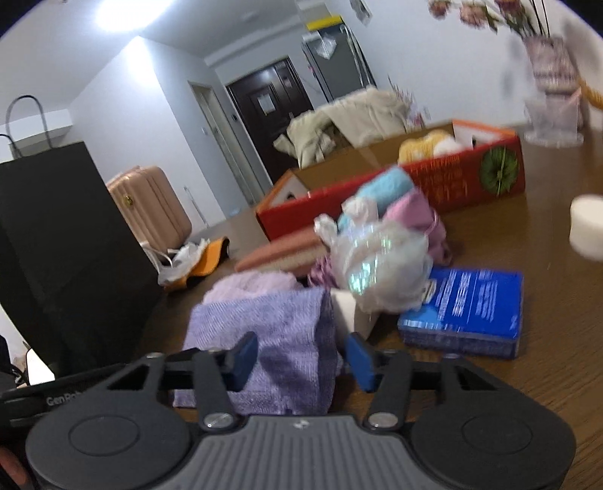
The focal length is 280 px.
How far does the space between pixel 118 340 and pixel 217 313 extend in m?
0.213

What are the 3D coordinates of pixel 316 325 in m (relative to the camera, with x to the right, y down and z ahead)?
(0.007, 0.031, 0.161)

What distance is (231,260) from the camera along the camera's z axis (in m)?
0.441

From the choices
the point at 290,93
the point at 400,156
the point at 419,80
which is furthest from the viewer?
the point at 290,93

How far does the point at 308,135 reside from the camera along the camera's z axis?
42.22 inches

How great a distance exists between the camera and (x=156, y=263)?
0.562m

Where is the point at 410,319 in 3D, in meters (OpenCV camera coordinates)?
(0.063, 0.028, 0.156)

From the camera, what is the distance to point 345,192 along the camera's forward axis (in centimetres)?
29.1

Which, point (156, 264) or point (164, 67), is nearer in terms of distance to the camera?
point (156, 264)

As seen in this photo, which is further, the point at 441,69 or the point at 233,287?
the point at 441,69

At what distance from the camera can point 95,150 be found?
2.402m

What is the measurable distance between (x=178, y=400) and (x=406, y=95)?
2.316m

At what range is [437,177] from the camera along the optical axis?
0.268 m

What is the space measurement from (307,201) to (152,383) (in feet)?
0.866

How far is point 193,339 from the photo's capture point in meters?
0.208

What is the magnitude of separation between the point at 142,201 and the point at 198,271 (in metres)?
0.262

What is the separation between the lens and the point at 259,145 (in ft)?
14.558

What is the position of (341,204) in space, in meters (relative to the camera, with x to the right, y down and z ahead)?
(0.041, -0.074, 0.301)

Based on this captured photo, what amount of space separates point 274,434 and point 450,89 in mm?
1594

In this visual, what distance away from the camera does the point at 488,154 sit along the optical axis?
9.39 inches

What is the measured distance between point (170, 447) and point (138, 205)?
62.4 centimetres

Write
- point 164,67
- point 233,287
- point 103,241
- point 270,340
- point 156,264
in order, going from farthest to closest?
point 164,67, point 156,264, point 103,241, point 233,287, point 270,340

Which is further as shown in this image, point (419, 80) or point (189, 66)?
point (189, 66)
